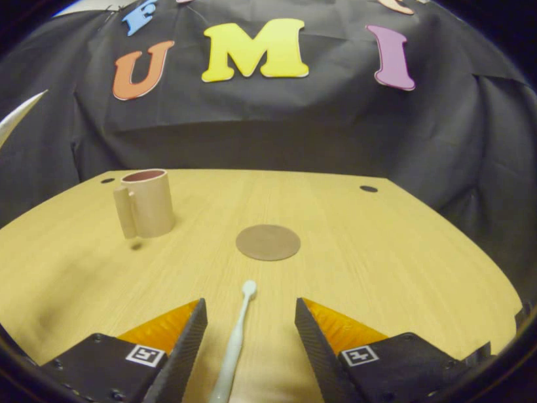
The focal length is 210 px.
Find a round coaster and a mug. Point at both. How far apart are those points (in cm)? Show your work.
Round coaster: at (268, 242), depth ≈ 30.3 cm
Mug: at (145, 203), depth ≈ 28.0 cm
Offset across the image ≈ 19.2 cm
Depth offset = 30.3 − 28.0 = 2.3 cm
Total distance = √(offset across the image² + depth offset²) = √(19.2² + 2.3²) = 19.3 cm
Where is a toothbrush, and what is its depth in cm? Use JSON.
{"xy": [230, 355], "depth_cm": 13.2}
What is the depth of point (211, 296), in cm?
20.5
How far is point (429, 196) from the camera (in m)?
0.590
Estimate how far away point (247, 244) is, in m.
0.297
